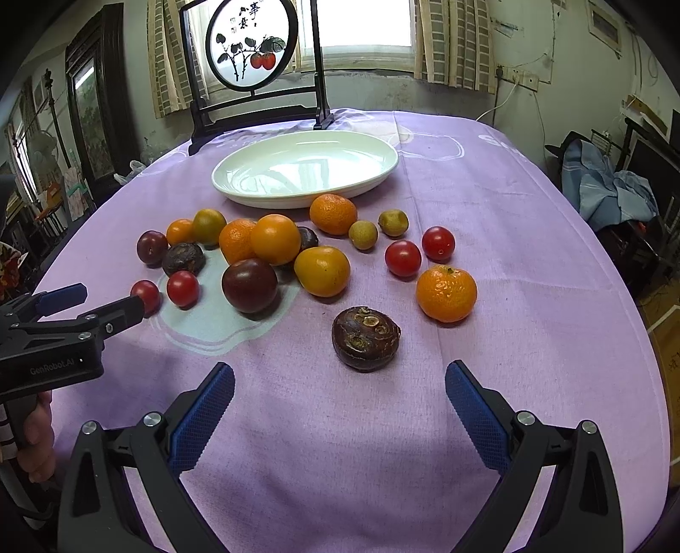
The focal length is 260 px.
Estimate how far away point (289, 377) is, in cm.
15.4
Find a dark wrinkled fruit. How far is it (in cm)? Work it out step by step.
Location: (364, 334)
Edges: (333, 322), (394, 354)
Apparent size = √((394 − 333)² + (354 − 322)²) = 69 px
True size ≈ 4.0 cm
Distance from the camera = focal length × true size / apparent size = 260 × 4.0 / 69 = 15.1 cm
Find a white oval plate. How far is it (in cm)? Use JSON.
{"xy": [284, 171], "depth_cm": 34.7}
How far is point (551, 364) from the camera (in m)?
0.136
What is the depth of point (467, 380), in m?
0.091
